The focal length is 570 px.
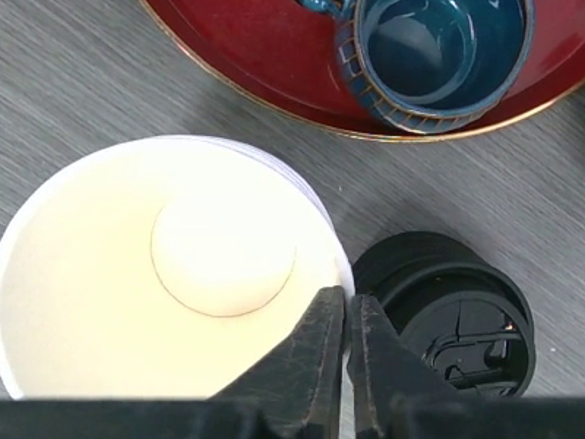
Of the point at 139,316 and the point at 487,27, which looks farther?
the point at 487,27

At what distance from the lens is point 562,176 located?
0.30 m

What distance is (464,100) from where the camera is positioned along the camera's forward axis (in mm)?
262

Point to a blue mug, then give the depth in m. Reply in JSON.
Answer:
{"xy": [440, 27], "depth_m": 0.284}

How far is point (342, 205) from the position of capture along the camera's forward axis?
0.30 metres

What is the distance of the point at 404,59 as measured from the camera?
0.944ft

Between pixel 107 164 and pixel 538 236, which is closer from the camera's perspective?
pixel 107 164

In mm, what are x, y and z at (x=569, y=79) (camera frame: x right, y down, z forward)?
(140, -71, 276)

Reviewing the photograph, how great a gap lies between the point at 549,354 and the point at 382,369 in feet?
0.88

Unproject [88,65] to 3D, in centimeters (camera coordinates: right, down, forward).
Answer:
(-9.9, -7.5, 29.3)

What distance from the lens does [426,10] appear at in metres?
0.28

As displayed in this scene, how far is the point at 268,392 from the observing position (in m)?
0.08

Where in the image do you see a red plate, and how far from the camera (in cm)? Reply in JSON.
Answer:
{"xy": [206, 3], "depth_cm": 28.5}

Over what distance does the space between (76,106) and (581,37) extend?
26.1 centimetres

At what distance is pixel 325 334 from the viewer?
0.11 meters

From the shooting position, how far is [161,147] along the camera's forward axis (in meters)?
0.14

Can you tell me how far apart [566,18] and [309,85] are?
5.52 inches

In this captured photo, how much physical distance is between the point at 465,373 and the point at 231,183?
0.14 meters
